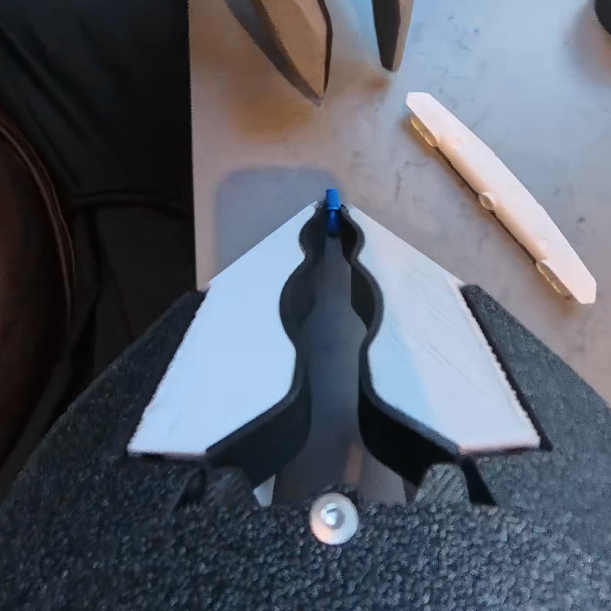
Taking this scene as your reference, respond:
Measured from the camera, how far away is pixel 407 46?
6.12 inches

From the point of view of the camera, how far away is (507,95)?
15.2cm

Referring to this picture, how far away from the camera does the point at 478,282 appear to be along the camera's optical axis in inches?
5.82

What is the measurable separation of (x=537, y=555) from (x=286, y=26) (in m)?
0.140

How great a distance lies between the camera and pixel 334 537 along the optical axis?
0.185 ft

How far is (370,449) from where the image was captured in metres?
0.081

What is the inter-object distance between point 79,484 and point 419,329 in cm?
6.2

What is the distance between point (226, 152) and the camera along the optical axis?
0.507 ft

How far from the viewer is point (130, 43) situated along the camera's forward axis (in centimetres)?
26.3

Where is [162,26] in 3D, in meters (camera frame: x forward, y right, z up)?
(0.266, -0.095, 0.190)

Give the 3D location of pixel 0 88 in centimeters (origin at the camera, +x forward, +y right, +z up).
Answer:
(24.5, -17.7, 13.0)

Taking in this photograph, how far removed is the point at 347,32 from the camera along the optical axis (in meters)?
0.156

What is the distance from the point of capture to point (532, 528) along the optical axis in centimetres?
5.3

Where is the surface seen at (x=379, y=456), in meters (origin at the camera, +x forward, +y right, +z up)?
(0.080, 0.014, -0.026)
